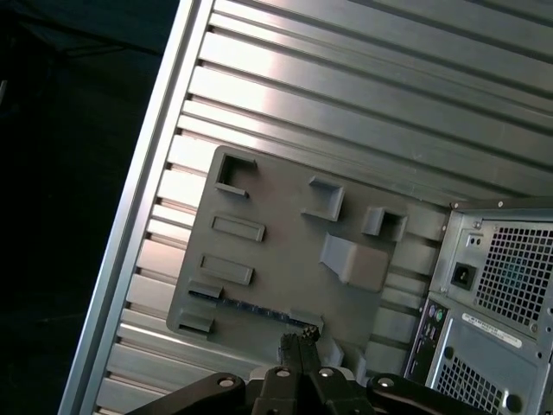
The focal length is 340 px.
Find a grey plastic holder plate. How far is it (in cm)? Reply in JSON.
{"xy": [282, 257], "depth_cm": 36.8}
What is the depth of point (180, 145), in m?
0.375
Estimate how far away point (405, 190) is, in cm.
37.8
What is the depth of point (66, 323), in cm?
117.7
